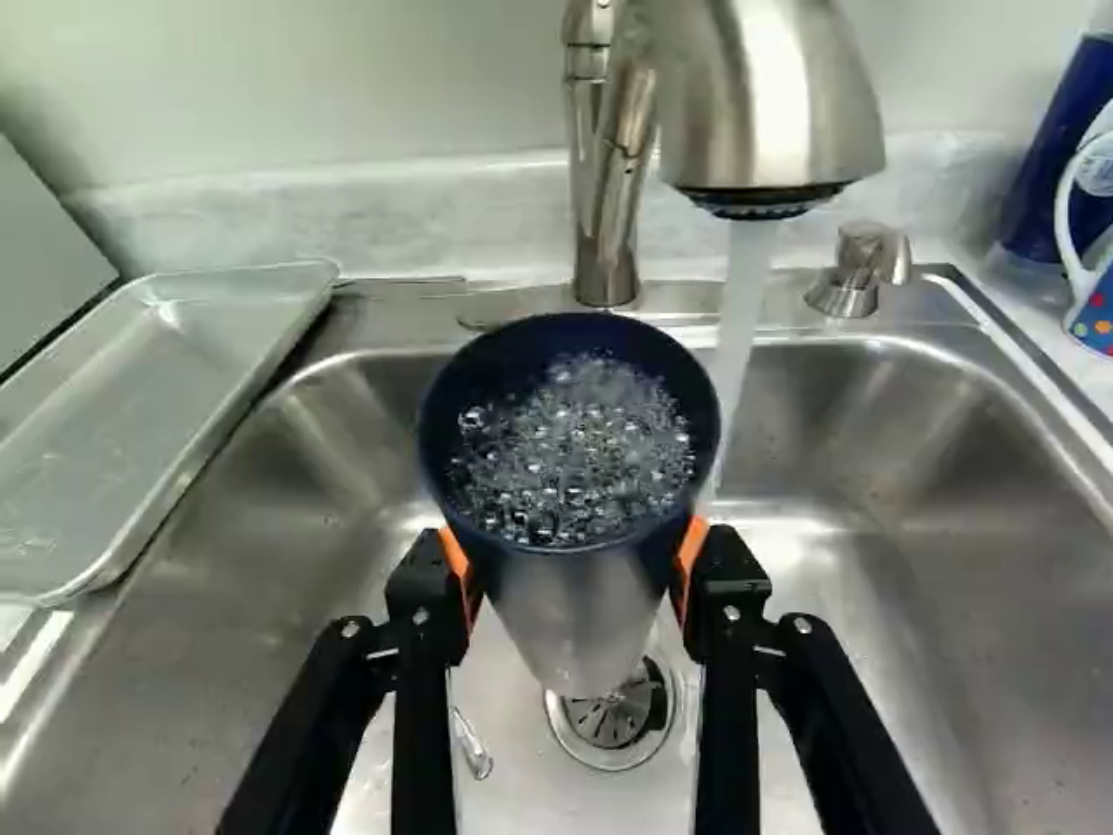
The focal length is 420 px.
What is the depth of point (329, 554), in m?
0.37
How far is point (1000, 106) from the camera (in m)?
0.32
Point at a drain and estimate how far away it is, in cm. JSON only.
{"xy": [613, 731], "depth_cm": 34.7}
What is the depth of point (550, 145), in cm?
36.2
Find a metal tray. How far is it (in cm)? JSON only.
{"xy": [117, 413], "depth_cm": 30.8}
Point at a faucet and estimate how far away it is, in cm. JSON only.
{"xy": [755, 87], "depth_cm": 9.2}
